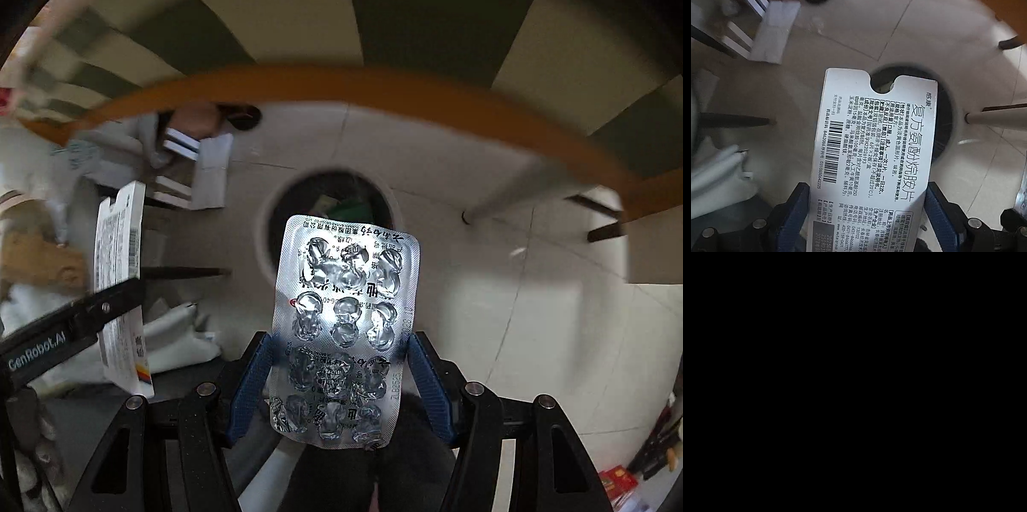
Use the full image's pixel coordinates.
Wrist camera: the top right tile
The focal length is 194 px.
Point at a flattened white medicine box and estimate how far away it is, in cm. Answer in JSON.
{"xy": [874, 171], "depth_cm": 11.2}
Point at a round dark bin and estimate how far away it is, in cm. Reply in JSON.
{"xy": [943, 121], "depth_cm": 41.6}
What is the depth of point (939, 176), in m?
0.65
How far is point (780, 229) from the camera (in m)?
0.07
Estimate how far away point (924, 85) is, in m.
0.12
